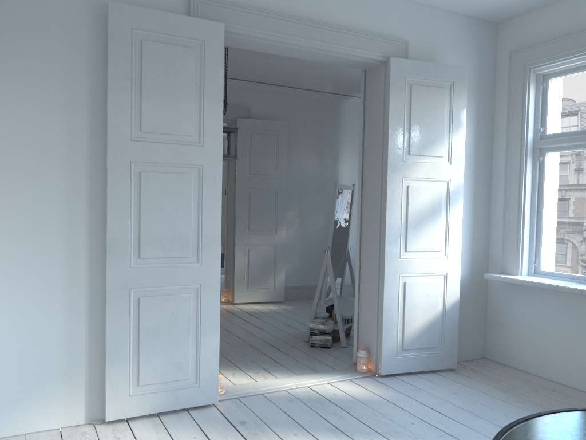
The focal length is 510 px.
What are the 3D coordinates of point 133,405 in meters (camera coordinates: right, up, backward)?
(-0.92, -1.01, -2.92)

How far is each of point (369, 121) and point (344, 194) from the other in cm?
104

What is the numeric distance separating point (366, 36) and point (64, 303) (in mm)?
2640

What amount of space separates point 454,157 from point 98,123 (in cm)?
254

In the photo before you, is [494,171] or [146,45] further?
[494,171]

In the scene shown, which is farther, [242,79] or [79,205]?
[242,79]

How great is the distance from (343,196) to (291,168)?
2139 millimetres

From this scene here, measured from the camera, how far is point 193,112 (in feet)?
9.85

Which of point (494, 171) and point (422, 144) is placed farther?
point (494, 171)

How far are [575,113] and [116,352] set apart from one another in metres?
3.53

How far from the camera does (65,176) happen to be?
9.07 feet

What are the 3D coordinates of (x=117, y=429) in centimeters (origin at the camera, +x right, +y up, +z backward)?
(-97, -111, -280)

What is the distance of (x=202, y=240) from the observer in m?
3.06

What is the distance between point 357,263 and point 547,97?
1935 millimetres

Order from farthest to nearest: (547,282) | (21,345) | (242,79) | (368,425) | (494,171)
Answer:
(242,79) > (494,171) > (547,282) > (368,425) > (21,345)

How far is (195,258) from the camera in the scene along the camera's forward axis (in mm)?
3056

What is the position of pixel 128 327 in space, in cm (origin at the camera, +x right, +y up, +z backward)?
(-94, -56, -289)

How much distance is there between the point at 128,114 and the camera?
2.83 metres

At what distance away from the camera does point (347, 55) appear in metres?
3.58

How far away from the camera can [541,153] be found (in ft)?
12.9

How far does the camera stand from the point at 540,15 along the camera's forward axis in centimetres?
388

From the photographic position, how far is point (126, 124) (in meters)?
2.83

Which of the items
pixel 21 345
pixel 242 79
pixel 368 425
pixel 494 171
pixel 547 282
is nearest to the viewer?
pixel 21 345
